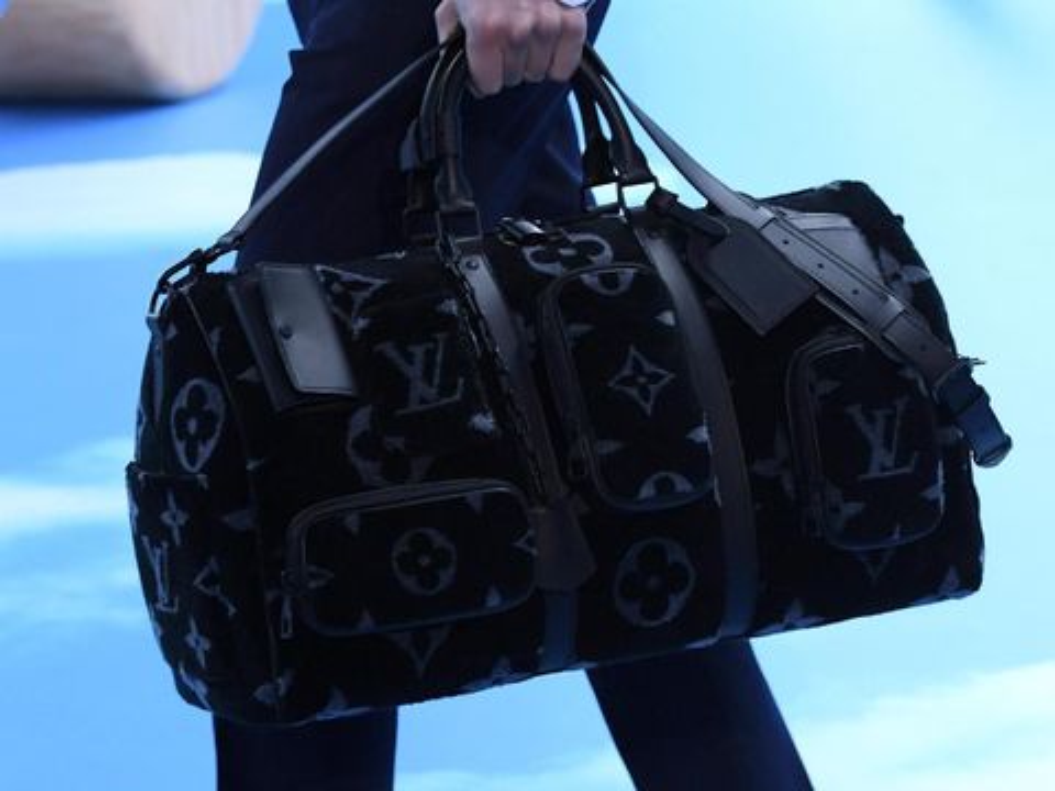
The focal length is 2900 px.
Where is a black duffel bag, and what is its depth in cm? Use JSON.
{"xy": [543, 436], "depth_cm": 166.3}
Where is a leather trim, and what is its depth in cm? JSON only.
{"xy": [717, 425], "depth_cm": 170.4}
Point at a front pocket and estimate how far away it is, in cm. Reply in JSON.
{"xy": [409, 556], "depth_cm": 161.9}
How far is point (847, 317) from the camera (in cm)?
172.6
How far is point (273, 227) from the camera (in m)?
1.82
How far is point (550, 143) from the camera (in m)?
1.94
